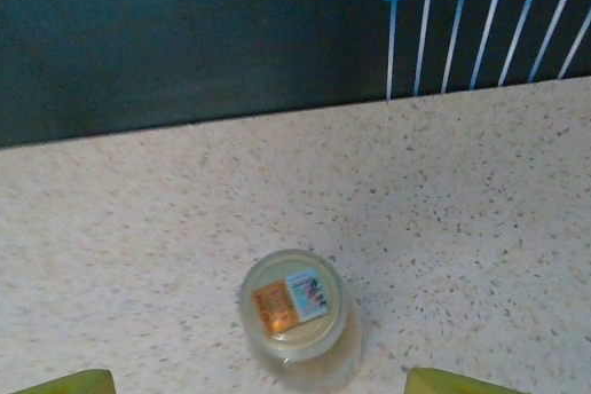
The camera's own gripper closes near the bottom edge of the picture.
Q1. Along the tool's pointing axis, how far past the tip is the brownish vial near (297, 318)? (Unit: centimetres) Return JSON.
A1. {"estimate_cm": 6.2}

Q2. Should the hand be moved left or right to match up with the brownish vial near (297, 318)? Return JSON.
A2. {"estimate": "right"}

